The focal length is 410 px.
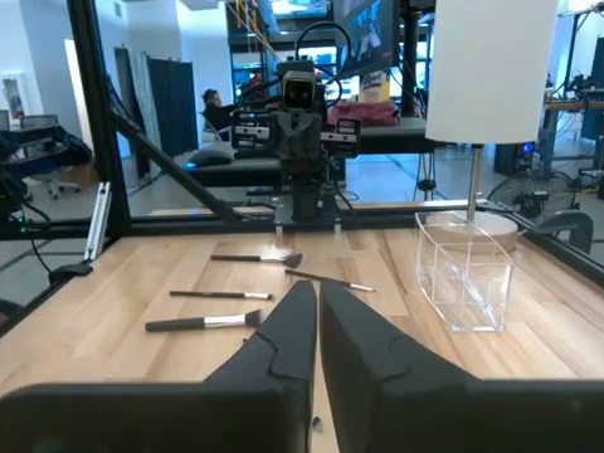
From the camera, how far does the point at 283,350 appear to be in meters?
0.067

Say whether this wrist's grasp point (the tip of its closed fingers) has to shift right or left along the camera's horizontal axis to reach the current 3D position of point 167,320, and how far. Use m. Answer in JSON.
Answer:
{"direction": "left", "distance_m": 0.165}

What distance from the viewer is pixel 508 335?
43.5 cm

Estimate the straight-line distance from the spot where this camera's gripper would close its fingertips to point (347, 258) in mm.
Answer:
532

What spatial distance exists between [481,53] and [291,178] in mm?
349

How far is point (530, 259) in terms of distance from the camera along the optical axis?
61.2cm

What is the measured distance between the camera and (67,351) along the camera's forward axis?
16.57 inches

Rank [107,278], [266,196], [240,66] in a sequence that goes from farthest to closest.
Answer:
[240,66] > [266,196] > [107,278]

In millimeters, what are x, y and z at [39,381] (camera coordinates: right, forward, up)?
(-251, 373, -149)

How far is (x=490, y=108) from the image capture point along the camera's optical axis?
0.577 m

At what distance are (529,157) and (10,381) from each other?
4434mm

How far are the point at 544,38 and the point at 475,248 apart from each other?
0.977 ft

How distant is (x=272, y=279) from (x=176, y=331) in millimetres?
163

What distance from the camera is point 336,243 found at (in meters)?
0.703

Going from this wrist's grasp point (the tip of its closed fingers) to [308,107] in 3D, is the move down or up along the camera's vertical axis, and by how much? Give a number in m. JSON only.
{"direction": "up", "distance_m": 0.190}

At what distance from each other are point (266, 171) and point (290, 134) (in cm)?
54.2

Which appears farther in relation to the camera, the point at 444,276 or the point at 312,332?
the point at 444,276

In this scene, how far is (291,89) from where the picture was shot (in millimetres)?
595

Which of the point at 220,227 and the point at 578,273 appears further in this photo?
the point at 220,227

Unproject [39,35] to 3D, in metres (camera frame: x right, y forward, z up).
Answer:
(-2.770, 4.129, 2.013)

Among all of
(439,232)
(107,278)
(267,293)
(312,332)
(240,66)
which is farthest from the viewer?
(240,66)

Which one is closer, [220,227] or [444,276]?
[444,276]

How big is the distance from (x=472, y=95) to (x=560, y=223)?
262mm

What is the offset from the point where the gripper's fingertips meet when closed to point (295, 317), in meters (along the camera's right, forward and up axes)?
(-0.006, -0.028, 0.001)

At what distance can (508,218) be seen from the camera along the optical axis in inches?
28.83

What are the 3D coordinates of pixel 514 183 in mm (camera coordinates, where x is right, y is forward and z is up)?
(1497, 2965, 307)

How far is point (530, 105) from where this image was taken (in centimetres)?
57.4
